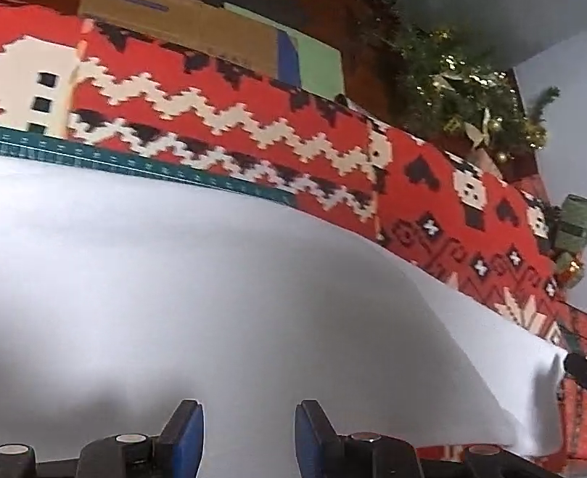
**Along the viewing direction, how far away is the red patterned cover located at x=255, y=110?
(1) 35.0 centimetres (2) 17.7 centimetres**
1

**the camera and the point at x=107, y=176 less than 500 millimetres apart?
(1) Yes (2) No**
1

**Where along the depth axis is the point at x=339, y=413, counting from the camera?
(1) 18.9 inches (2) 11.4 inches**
2

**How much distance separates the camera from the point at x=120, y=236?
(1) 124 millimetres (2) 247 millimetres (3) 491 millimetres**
2

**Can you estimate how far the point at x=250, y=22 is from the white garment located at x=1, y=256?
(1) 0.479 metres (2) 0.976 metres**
2

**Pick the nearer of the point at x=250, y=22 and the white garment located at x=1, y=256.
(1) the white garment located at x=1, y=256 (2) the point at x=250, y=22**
1

